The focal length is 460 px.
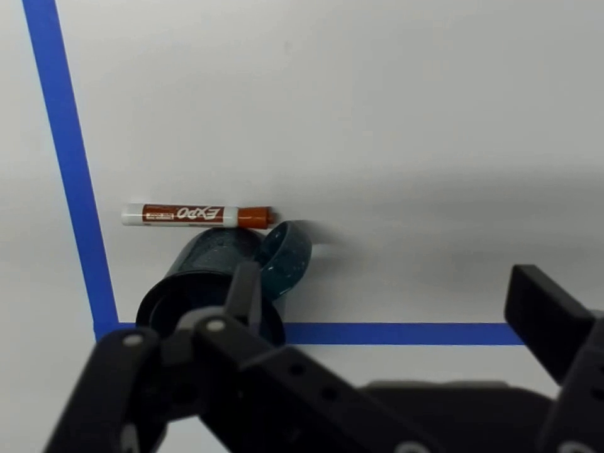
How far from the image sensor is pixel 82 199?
0.38 metres

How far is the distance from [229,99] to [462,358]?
1.002 feet

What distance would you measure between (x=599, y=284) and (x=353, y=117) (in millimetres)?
252

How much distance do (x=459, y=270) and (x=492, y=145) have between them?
10.6cm

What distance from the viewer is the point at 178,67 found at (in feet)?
1.10

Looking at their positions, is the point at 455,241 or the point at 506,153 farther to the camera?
the point at 455,241

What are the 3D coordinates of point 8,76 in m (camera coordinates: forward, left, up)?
(0.342, 0.219, 0.112)

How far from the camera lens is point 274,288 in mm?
307

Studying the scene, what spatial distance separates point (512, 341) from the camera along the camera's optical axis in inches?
16.37

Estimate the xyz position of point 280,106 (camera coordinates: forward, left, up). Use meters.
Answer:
(0.345, 0.016, 0.090)

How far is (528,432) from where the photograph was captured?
84mm

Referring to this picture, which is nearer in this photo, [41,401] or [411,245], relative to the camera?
[411,245]

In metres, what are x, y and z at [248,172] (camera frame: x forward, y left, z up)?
(0.365, 0.042, 0.043)

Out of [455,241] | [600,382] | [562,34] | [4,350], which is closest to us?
[600,382]

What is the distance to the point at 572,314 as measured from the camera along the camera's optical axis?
12.7 cm

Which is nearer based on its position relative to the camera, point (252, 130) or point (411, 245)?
point (252, 130)

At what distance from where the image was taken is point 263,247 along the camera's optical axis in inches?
13.08

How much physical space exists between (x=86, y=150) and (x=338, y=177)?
19.9cm

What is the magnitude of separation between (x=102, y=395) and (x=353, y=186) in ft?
0.97

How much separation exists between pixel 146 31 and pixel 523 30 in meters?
0.26

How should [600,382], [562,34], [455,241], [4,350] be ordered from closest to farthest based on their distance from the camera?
1. [600,382]
2. [562,34]
3. [455,241]
4. [4,350]

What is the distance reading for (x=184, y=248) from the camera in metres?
0.37

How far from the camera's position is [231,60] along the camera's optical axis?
0.33 metres
